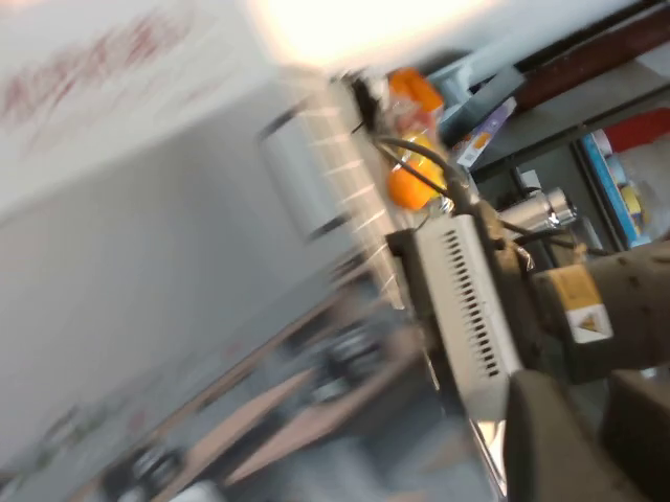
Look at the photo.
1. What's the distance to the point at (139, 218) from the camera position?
17.3 inches
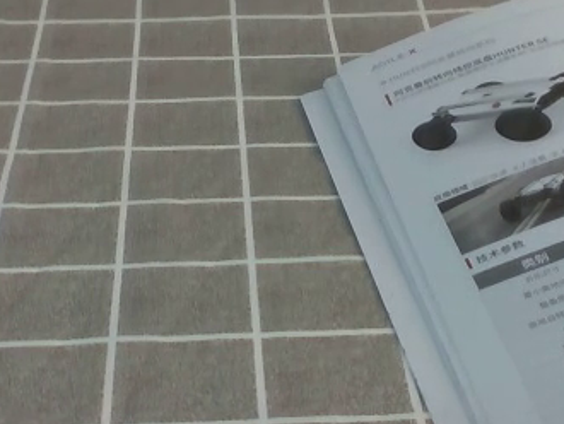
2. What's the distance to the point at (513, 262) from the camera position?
14.7 inches
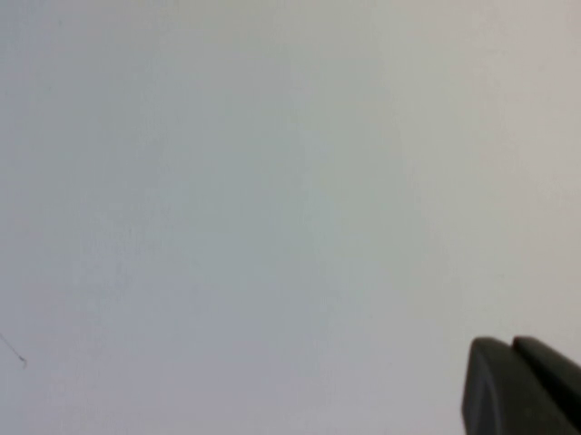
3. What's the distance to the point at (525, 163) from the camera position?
16.6 inches
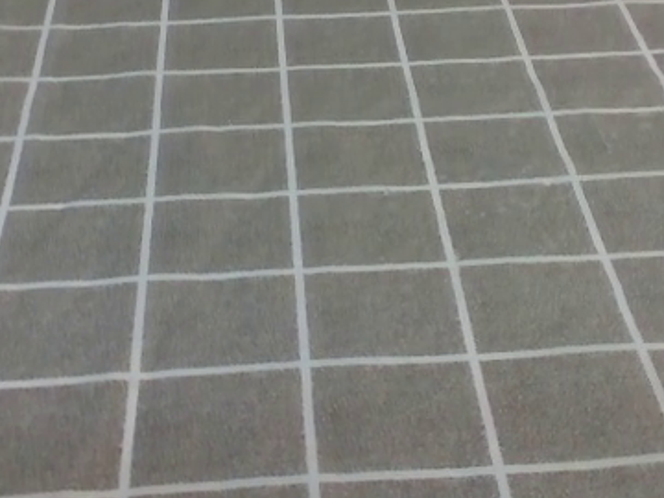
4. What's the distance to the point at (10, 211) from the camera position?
15.2 inches
